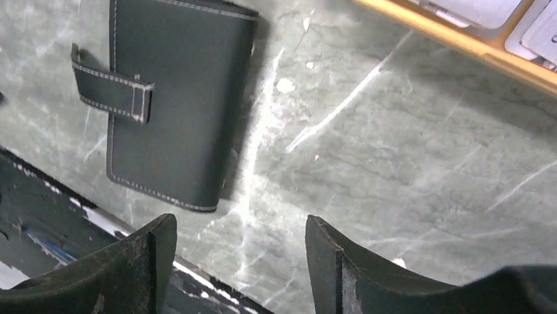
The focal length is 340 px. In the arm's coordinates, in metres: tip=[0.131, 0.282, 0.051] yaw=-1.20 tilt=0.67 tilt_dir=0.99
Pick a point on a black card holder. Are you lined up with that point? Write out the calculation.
Black card holder: at (168, 92)
Going straight down, the gripper lands at: (275, 192)
Offset right in the picture ≈ -0.050 m
Offset up in the picture ≈ 0.054 m
Picture right, in the arm's axes = (cos(yaw), sin(yaw)) = (cos(-1.20), sin(-1.20)) = (0.362, -0.932)
Picture up, in the arm's axes = (-sin(yaw), cos(yaw)) = (0.932, 0.362)
Move = offset right × picture right + offset up × picture up = -0.050 × (0.362, -0.932) + 0.054 × (0.932, 0.362) = (0.032, 0.066) m
Goal = tip + move = (0.131, 0.282) + (0.032, 0.066) = (0.163, 0.348) m
Distance to move = √(0.032² + 0.066²) = 0.073 m
Lined up (within 0.02 m)? 0.073 ≥ 0.02, so no
